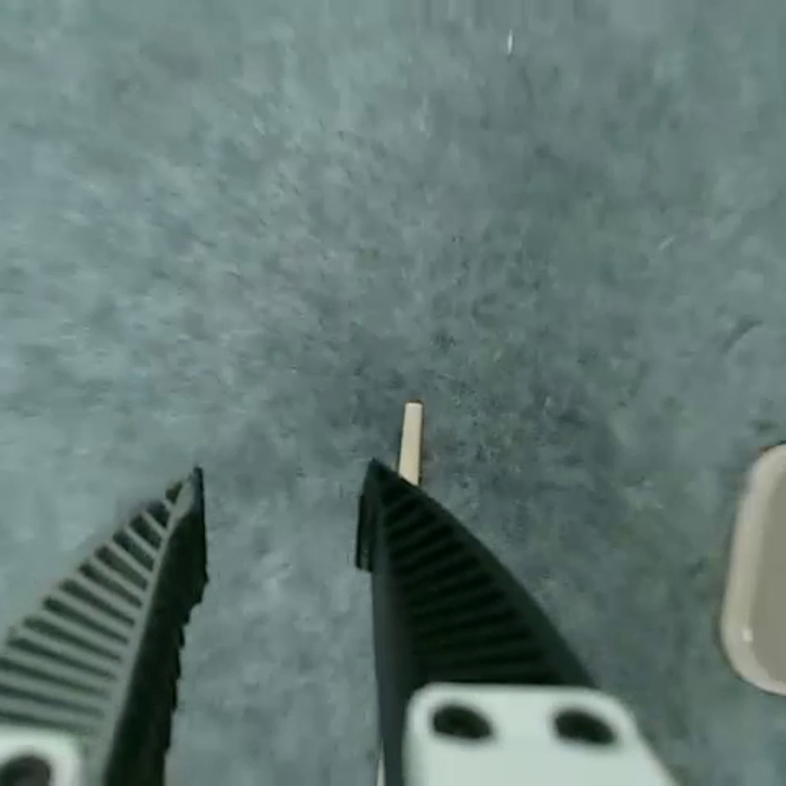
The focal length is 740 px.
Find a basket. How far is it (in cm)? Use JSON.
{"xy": [775, 573], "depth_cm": 19.8}
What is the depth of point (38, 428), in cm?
19.6
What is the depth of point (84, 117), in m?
0.207
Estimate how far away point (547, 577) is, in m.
0.204
